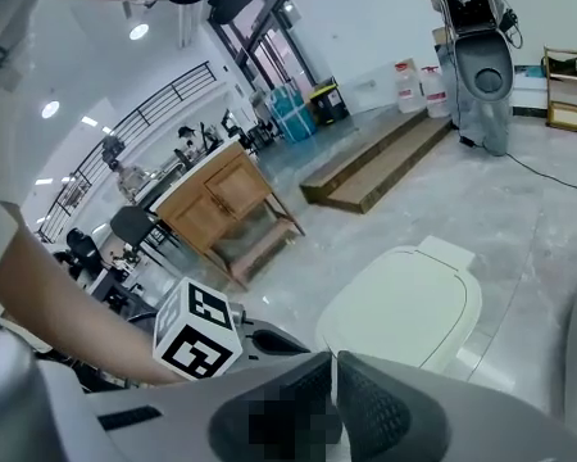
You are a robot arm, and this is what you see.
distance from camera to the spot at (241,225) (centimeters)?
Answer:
approx. 151 cm
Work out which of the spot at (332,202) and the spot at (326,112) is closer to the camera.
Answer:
the spot at (332,202)
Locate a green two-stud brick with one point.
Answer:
green two-stud brick not found
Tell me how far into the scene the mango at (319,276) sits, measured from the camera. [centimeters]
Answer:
not in this picture
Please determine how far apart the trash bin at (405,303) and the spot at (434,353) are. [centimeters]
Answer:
approx. 9 cm
